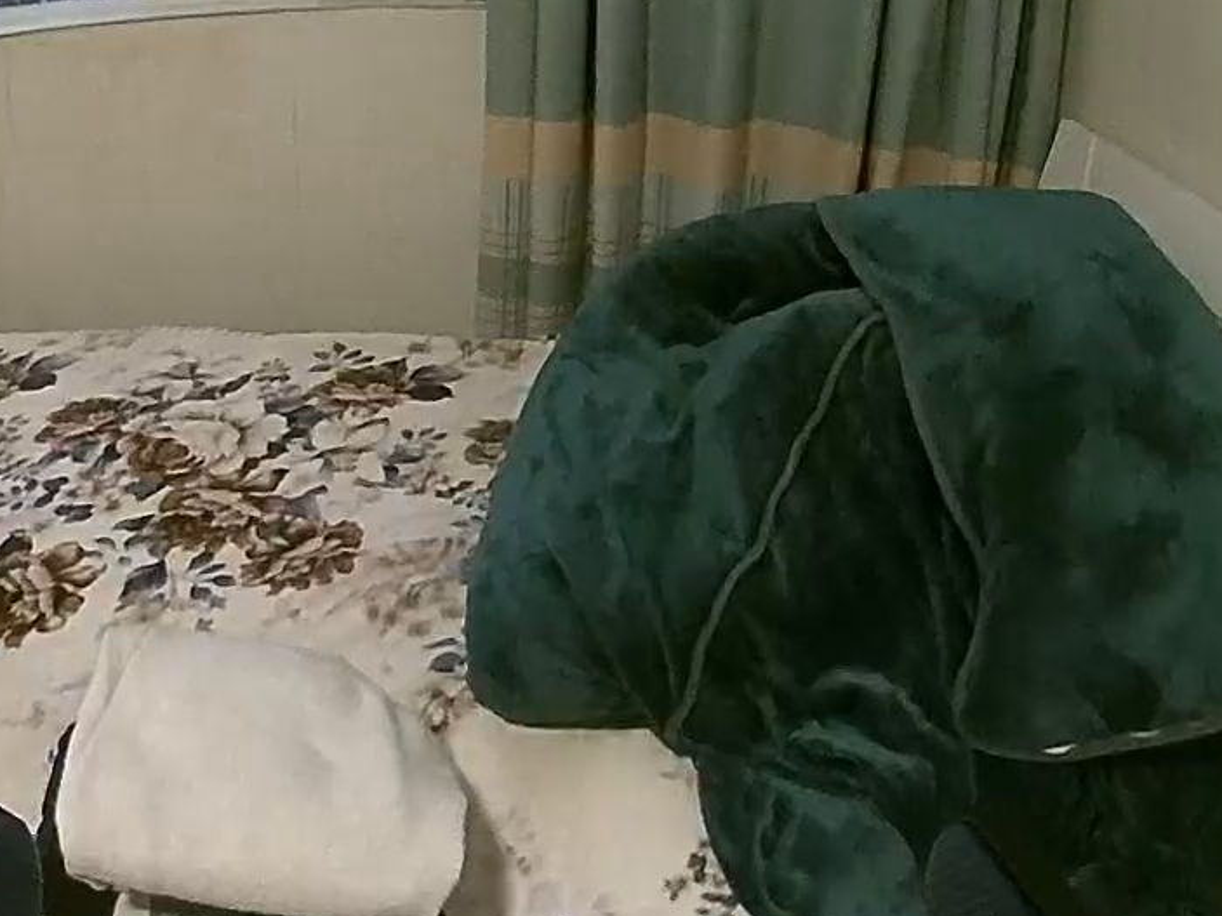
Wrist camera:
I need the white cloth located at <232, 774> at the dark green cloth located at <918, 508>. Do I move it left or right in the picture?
right
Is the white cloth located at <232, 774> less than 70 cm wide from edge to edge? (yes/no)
Yes
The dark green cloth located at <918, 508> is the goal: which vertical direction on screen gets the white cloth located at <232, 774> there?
up
